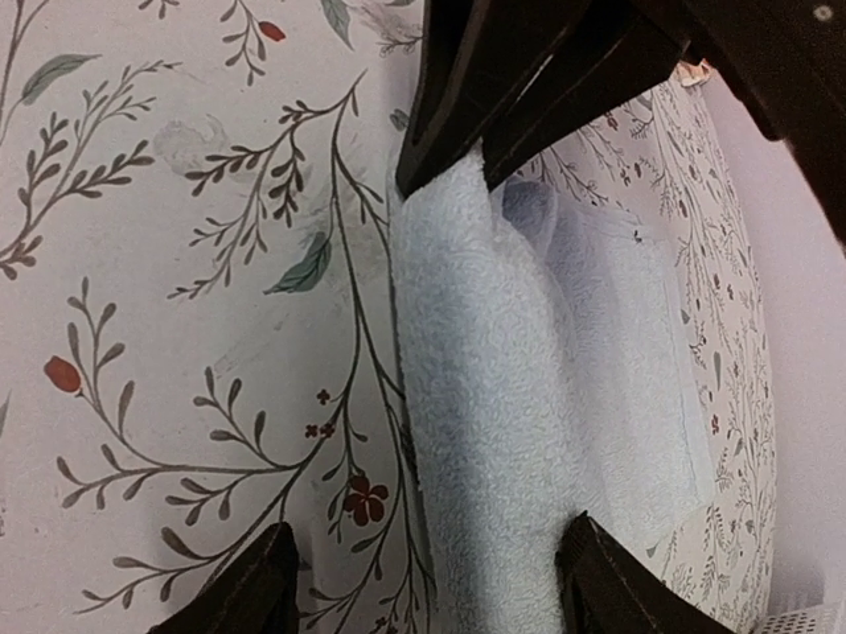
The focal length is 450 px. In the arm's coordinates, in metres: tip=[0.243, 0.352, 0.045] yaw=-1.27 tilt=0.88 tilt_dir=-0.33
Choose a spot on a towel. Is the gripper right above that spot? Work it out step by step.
Towel: at (550, 388)
Spot straight below the gripper: (358, 516)
Offset right in the picture ≈ 0.023 m
Offset up in the picture ≈ 0.035 m
Picture right, in the arm's axes = (cos(yaw), sin(yaw)) = (cos(-1.27), sin(-1.27)) = (0.296, -0.955)
Picture up, in the arm's axes = (-sin(yaw), cos(yaw)) = (0.955, 0.296)
Move = offset right * picture right + offset up * picture up = 0.023 * (0.296, -0.955) + 0.035 * (0.955, 0.296) = (0.040, -0.012) m
Goal = tip + move = (0.243, 0.352) + (0.040, -0.012) = (0.283, 0.340) m
Length of the move = sqrt(0.040^2 + (-0.012)^2) = 0.042 m
Lined up (within 0.02 m)? 0.042 >= 0.02, so no
